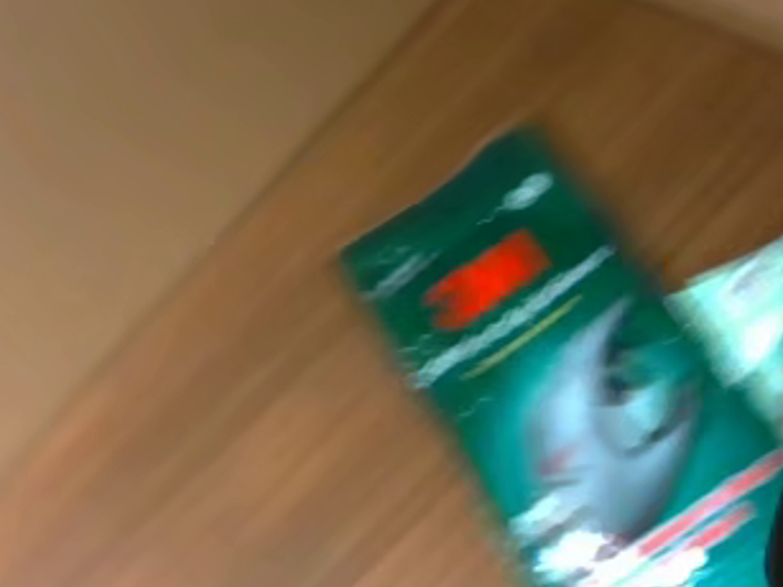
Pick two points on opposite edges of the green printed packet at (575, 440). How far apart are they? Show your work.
Real size ≈ 12.1 cm
Opposite edges: (485, 489), (710, 369)
Size in pixels = √((710 - 485)² + (489 - 369)²) = 255 px
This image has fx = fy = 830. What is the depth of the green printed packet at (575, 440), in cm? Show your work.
Depth = focal length · real size / size in pixels = 830 · 12.1 / 255 = 39.4 cm
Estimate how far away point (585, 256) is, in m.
0.439
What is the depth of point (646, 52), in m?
0.491
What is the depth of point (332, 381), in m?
0.486
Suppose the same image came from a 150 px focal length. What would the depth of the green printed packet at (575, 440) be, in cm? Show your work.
Depth = focal length · real size / size in pixels = 150 · 12.1 / 255 = 7.1 cm
